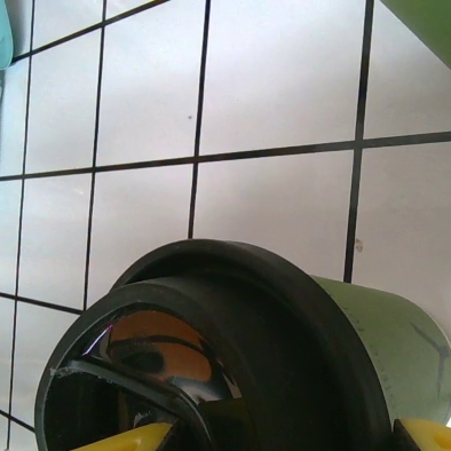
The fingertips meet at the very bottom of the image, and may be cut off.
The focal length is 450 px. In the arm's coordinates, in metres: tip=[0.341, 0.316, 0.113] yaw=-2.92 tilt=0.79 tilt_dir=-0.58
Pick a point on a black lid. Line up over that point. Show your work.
Black lid: pixel (254, 378)
Going straight down, the gripper lands at: (286, 446)
Error right in the picture ≈ 0.007 m (as if seen from straight overhead; perspective puts the point's pixel left of the landing spot)
Error up in the picture ≈ 0.017 m
Picture right, in the arm's axes = (cos(yaw), sin(yaw)) = (cos(-2.92), sin(-2.92)) = (-0.976, -0.220)
Picture up, in the arm's axes = (-sin(yaw), cos(yaw)) = (0.220, -0.976)
Move = error right × picture right + error up × picture up = 0.007 × (-0.976, -0.220) + 0.017 × (0.220, -0.976) = (-0.003, -0.018) m
New position = tip + move = (0.341, 0.316) + (-0.003, -0.018) = (0.338, 0.298) m
Distance to move = √((-0.003)² + (-0.018)²) = 0.018 m
Already lined up (within 0.02 m)? 0.018 < 0.02, so yes
